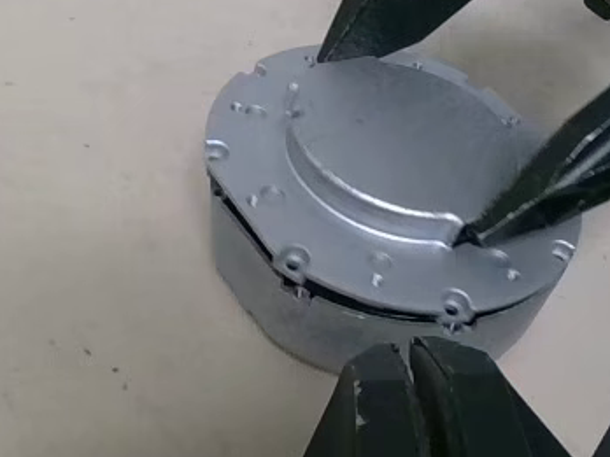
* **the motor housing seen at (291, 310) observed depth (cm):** 14.5
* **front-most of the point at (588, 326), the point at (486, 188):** point at (486, 188)
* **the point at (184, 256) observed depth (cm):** 17.1
